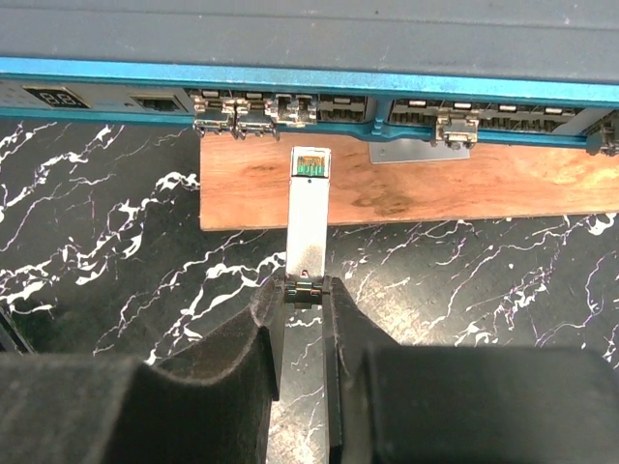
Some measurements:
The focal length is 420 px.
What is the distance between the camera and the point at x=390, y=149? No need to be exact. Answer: Maybe 42 centimeters.
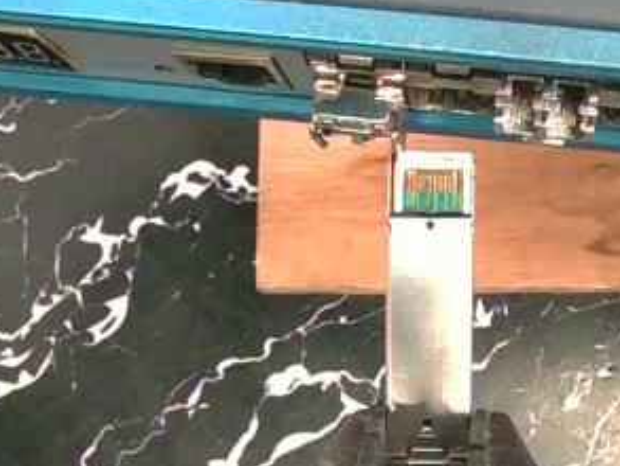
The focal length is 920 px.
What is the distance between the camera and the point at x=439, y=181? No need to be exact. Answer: Maybe 14 centimeters.
